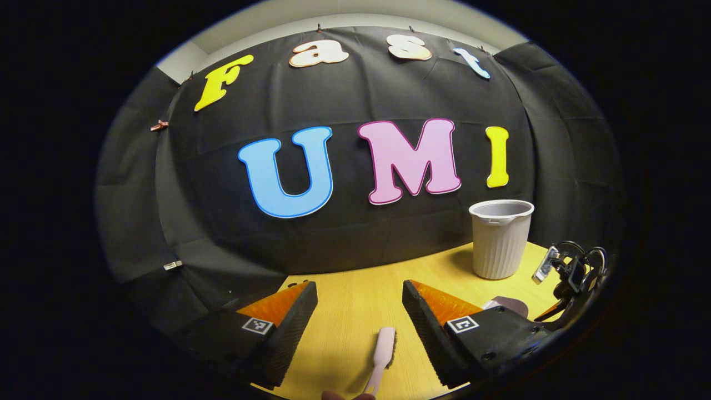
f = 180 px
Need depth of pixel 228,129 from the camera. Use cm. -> 44.1 cm
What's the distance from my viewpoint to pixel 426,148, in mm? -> 513 mm
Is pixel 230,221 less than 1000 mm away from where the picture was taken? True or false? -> true
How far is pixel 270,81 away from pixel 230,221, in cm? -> 58.3 cm
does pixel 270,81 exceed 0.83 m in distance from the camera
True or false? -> false
